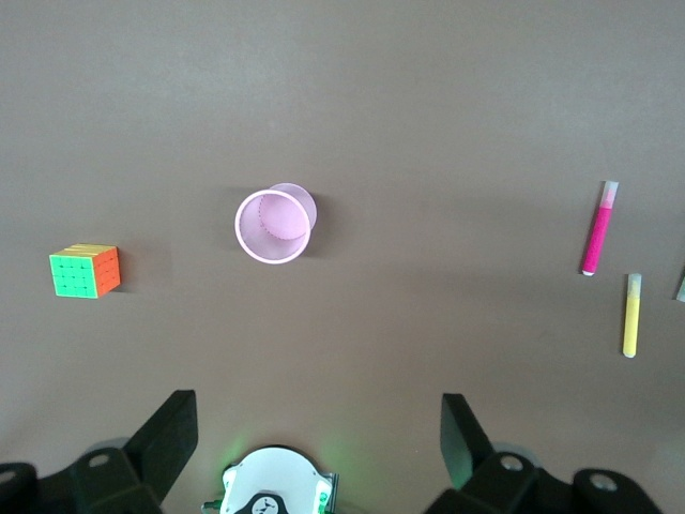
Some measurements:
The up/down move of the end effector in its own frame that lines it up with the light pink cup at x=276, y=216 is 3.4 in up.
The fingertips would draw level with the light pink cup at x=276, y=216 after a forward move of 16.7 in.
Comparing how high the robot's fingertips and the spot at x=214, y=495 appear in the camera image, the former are higher.
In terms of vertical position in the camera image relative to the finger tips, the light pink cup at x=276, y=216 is further up.
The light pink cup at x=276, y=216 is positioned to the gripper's left.
